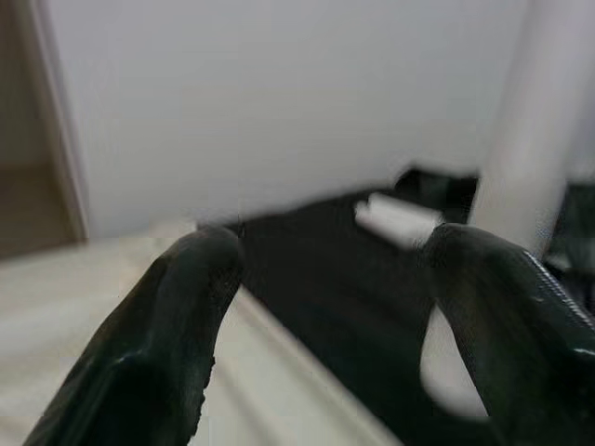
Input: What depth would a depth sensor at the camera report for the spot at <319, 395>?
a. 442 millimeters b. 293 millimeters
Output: b
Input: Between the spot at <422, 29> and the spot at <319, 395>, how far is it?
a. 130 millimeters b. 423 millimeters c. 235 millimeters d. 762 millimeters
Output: d
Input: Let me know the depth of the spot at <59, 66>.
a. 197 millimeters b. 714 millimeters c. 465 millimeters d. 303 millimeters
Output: c
